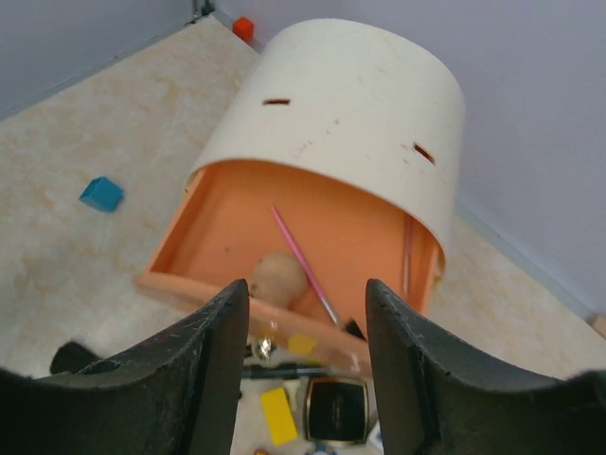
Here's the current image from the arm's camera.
The spot at pixel (45, 36) sits 571 mm from the camera.
The segment joining the spot at pixel (395, 433) and the spot at pixel (297, 119) has a length of 228 mm.
Of the spot at pixel (395, 433) and the spot at pixel (472, 79), the one farther from the camera is the spot at pixel (472, 79).
Measured from the camera, the spot at pixel (243, 212) is 328 mm away.
The camera is separated from the spot at pixel (297, 119) by 285 mm.
The spot at pixel (367, 380) sits 445 mm from the camera.
